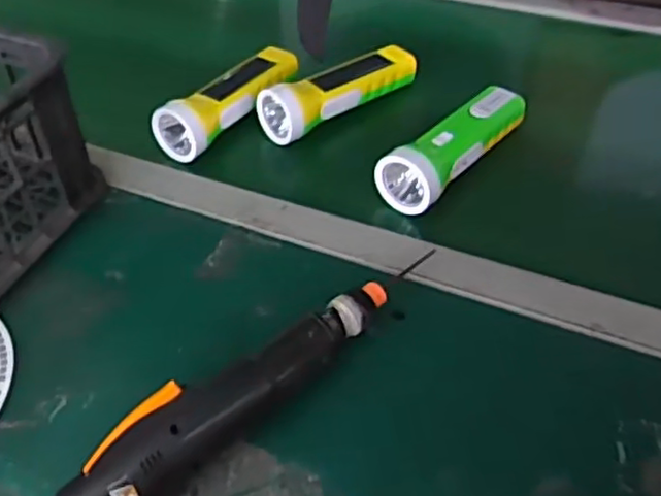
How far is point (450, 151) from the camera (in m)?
0.583
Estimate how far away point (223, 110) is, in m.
0.651
